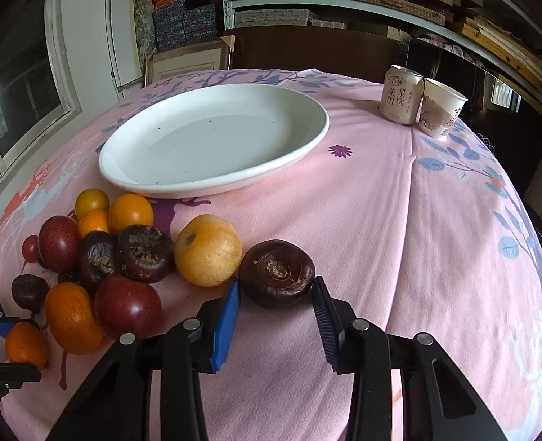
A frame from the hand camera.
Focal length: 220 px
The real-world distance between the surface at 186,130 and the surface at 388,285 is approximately 0.27 meters.
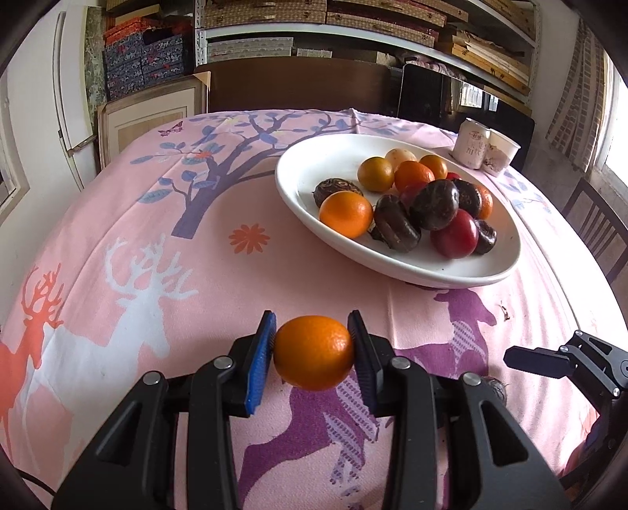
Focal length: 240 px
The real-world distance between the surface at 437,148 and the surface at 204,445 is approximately 0.52 meters.
